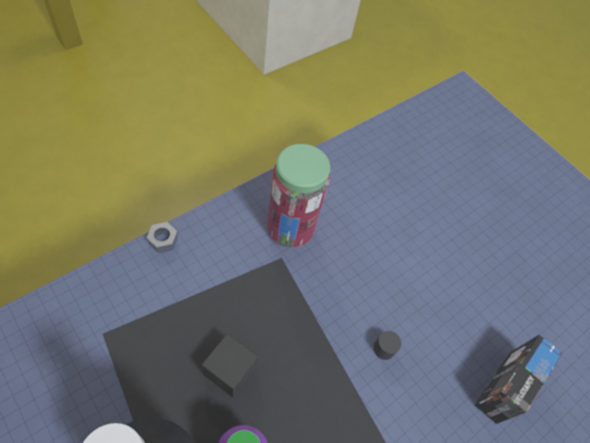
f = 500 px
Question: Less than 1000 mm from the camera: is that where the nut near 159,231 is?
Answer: yes

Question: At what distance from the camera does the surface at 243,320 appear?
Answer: Looks like 592 mm.

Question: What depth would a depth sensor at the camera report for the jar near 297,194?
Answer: 547 mm from the camera.

